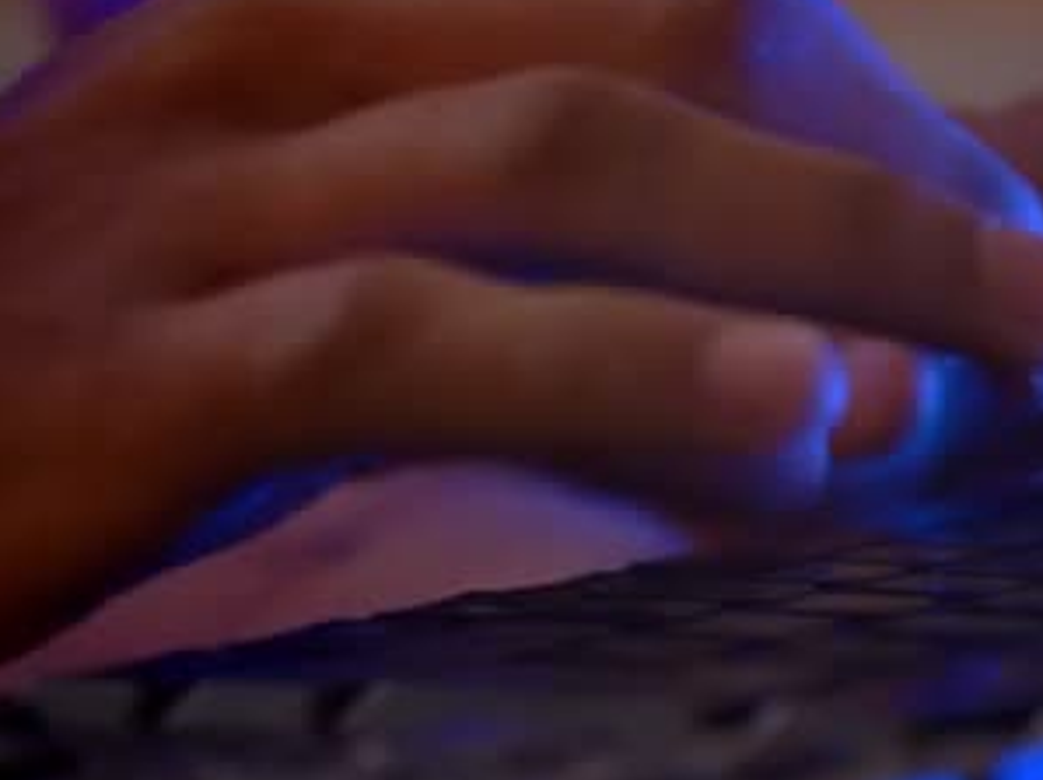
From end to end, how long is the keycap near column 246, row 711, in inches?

0.6 inches

